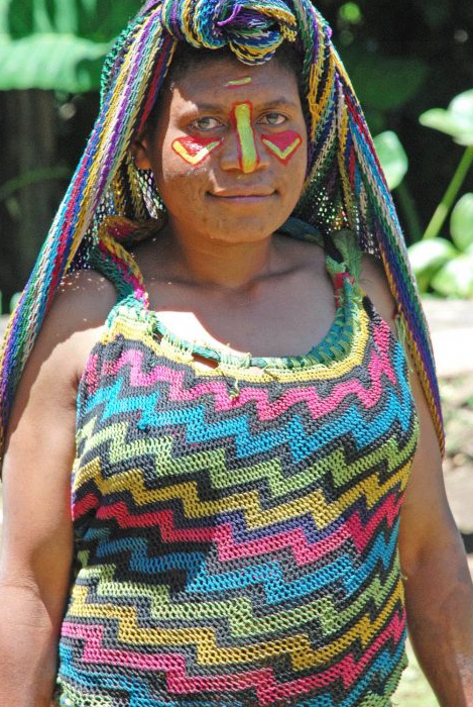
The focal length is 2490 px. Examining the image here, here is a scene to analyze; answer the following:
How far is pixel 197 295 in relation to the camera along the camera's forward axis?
13.1 feet

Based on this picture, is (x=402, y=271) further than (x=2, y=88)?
No

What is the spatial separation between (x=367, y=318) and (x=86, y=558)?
62 centimetres

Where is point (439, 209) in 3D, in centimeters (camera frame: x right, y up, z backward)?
(122, 87, -1503)

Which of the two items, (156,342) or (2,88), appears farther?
(2,88)

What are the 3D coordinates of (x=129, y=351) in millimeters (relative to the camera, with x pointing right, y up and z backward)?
(-160, 2, -3730)

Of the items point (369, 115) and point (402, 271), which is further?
point (369, 115)

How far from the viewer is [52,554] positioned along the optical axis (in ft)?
12.7

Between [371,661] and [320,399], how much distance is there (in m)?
0.42

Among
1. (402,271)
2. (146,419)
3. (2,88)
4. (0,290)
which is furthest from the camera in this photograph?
(0,290)

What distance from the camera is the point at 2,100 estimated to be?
616 inches

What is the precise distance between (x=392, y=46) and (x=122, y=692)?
12.8 m

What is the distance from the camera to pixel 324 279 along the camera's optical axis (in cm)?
419

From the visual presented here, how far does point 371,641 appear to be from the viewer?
3808 millimetres

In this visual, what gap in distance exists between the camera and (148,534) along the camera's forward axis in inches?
144

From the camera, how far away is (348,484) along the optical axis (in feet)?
12.2

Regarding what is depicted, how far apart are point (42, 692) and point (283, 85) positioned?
1019mm

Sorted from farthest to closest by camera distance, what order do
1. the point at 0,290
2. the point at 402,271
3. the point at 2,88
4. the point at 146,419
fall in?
the point at 0,290 > the point at 2,88 > the point at 402,271 > the point at 146,419

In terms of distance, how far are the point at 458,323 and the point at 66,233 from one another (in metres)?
7.42

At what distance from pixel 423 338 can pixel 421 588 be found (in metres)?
0.43

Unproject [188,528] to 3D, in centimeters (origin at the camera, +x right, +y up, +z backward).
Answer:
(-7, -25, -362)

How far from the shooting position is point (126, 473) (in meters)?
3.61

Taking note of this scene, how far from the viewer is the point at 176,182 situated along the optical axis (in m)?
3.85
